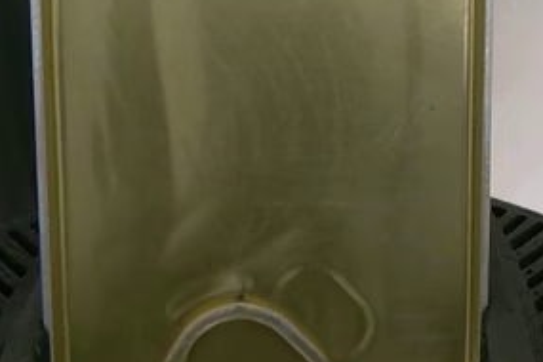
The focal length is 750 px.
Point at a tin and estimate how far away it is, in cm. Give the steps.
Location: (267, 56)
Edge pixels: (43, 191), (487, 187)
Apparent size = √((487 − 43)² + (191 − 187)²) = 444 px
Real size ≈ 5.3 cm
Depth = focal length × real size / apparent size = 750 × 5.3 / 444 = 9.0 cm
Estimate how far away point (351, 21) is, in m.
0.09
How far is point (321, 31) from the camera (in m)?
0.09
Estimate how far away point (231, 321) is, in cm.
8.9
